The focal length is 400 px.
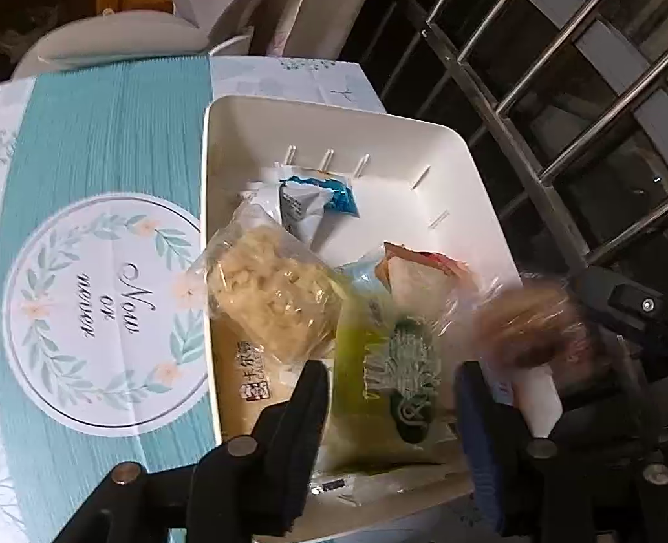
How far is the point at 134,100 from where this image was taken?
375 millimetres

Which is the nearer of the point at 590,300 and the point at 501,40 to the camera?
the point at 590,300

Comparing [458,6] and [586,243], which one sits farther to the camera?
[458,6]

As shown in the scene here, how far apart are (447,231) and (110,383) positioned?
13.31 inches

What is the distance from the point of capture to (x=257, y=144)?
350mm

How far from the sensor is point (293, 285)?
0.22 metres

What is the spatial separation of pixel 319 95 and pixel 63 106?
12.47 inches

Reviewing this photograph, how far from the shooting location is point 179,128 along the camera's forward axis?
37.7cm

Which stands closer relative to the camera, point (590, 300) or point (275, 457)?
point (275, 457)

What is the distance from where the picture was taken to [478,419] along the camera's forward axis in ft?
0.29

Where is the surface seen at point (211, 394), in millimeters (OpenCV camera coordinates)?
(-66, 64, 196)

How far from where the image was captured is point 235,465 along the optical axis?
73 millimetres

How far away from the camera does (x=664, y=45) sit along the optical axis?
26.8cm

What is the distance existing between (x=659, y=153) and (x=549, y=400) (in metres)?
0.29

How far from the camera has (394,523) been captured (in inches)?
10.63

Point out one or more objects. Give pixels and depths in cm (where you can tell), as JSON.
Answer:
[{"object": "blue-and-white wrapper", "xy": [312, 200], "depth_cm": 32.9}, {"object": "white bin", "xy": [235, 119], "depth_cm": 31.8}, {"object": "cloth", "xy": [86, 145], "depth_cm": 33.2}, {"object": "green packet", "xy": [390, 371]}]

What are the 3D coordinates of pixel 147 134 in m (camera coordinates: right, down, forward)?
(-0.196, -0.139, 0.362)

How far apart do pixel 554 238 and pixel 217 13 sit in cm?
58.1
